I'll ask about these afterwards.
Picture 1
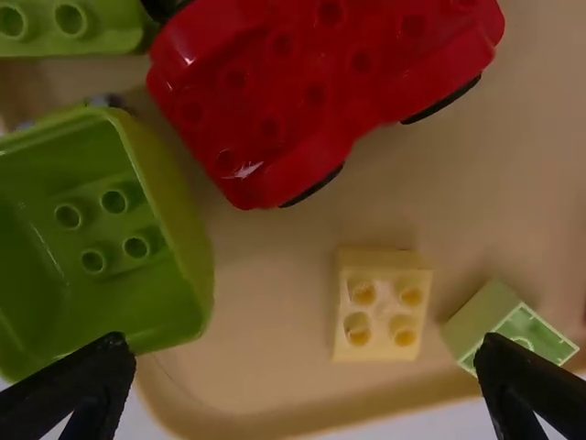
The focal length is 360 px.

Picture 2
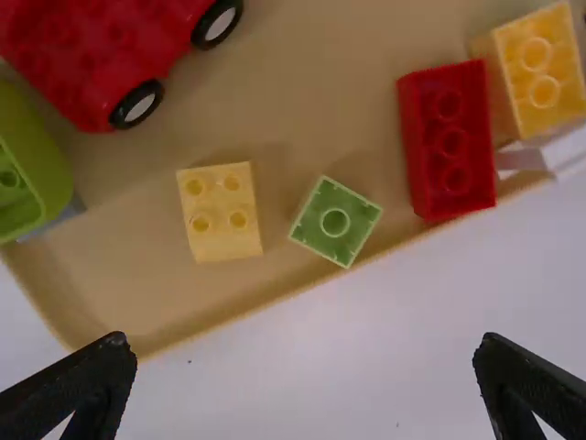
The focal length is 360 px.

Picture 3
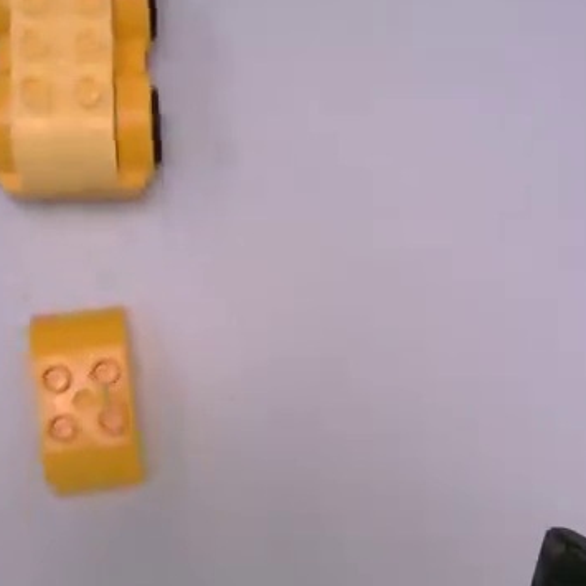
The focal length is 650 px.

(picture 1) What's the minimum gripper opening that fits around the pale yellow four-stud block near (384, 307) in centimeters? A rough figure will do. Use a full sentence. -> The real-world width of the pale yellow four-stud block near (384, 307) is close to 3 centimeters.
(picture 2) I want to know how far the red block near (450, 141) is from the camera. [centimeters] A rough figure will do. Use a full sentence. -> The distance from the camera to the red block near (450, 141) comes out to 16 centimeters.
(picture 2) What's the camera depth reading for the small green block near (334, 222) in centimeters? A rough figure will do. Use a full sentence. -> The small green block near (334, 222) sits 17 centimeters from the camera.
